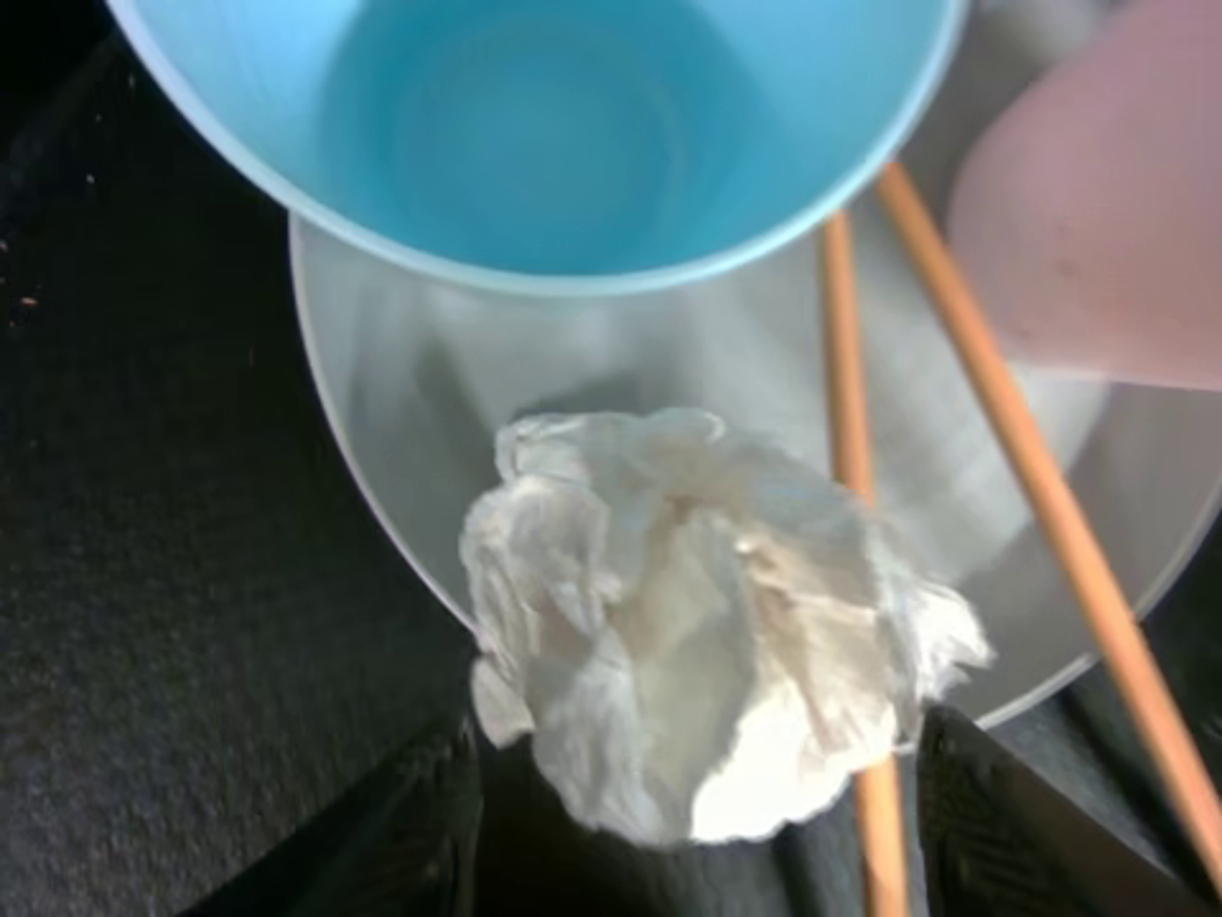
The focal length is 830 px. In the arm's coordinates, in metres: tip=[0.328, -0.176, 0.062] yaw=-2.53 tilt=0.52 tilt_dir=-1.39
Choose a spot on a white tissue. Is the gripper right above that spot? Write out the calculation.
White tissue: at (721, 640)
Going straight down, the gripper lands at: (686, 738)
Gap right in the image ~ 0.004 m
Gap up in the image ~ 0.012 m
Image right, in the arm's axes = (cos(yaw), sin(yaw)) = (cos(-2.53), sin(-2.53)) = (-0.819, -0.574)
Image up, in the arm's axes = (-sin(yaw), cos(yaw)) = (0.574, -0.819)
Move = gap right * image right + gap up * image up = 0.004 * (-0.819, -0.574) + 0.012 * (0.574, -0.819) = (0.004, -0.012) m
Goal = tip + move = (0.328, -0.176) + (0.004, -0.012) = (0.332, -0.188) m
Distance to move = sqrt(0.004**2 + (-0.012)**2) = 0.013 m
Lined up (within 0.02 m)? 0.013 < 0.02, so yes
